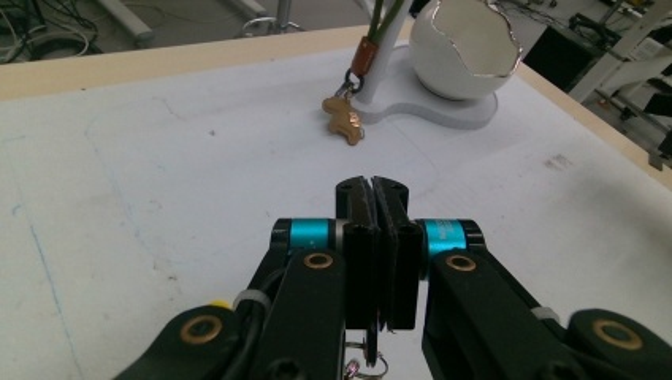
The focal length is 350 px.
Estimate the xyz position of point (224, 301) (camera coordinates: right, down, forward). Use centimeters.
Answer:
(-7.4, 7.4, 22.6)

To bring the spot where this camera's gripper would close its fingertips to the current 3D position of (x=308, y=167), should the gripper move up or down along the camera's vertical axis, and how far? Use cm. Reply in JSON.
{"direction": "up", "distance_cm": 2.9}

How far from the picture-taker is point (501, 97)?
516 millimetres

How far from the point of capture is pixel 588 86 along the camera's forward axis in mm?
1730

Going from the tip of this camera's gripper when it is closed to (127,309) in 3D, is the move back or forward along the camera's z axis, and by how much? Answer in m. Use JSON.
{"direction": "forward", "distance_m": 0.097}

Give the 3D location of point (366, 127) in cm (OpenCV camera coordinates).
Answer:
(3.4, -7.0, 38.4)

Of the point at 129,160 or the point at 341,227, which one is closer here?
the point at 341,227

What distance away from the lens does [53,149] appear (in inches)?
10.42

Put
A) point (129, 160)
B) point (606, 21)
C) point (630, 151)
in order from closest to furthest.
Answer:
point (129, 160)
point (630, 151)
point (606, 21)

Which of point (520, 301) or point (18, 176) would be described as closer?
point (520, 301)

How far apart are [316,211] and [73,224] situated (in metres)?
0.174

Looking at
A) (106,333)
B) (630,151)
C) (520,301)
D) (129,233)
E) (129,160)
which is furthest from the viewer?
(630,151)

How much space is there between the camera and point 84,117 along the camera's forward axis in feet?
0.957

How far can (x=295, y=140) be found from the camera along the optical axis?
34.2cm

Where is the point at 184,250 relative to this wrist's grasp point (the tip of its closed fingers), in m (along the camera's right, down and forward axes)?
(-0.117, 0.036, 0.130)

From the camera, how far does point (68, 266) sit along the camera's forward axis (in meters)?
0.217

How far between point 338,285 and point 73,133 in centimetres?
31.0

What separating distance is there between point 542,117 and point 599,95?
226.2cm

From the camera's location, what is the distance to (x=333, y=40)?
52.3cm

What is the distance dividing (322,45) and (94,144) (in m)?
0.338

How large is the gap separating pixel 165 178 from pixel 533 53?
2205 mm

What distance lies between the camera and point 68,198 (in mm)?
244

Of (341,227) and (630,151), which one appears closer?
(341,227)

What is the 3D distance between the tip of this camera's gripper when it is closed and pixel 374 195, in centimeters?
0.7

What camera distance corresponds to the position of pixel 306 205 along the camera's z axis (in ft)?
0.972

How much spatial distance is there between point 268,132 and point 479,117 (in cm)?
26.9

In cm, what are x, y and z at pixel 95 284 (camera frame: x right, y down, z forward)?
(-15.1, 5.9, 21.4)
